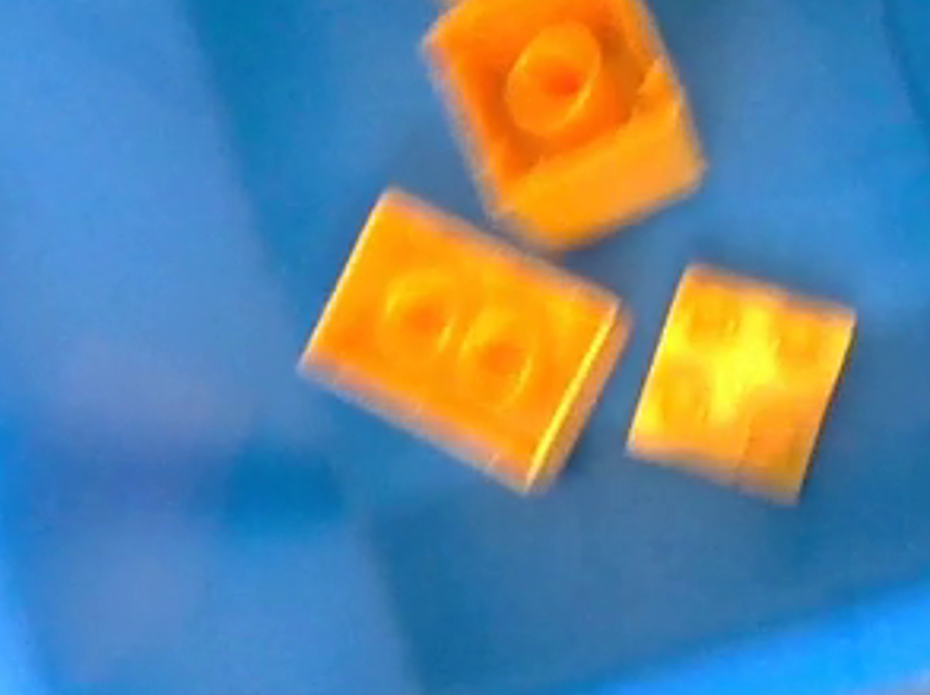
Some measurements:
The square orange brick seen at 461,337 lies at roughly 21.7 cm from the camera.
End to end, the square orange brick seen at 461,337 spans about 5.0 cm.
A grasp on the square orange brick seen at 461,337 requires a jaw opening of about 3.5 cm.
